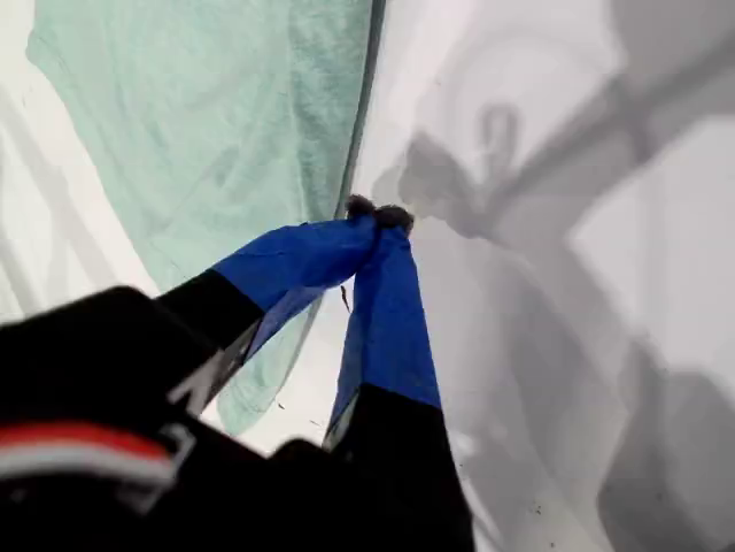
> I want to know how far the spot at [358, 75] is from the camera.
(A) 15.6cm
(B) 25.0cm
A
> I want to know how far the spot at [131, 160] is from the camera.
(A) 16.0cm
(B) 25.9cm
B
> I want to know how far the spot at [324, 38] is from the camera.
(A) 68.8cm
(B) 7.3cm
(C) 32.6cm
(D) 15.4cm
D
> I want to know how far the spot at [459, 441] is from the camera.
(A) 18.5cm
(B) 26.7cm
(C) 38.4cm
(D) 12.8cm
A
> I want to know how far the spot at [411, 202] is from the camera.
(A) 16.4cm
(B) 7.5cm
A
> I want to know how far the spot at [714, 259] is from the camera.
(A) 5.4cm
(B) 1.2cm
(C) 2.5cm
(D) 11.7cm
D
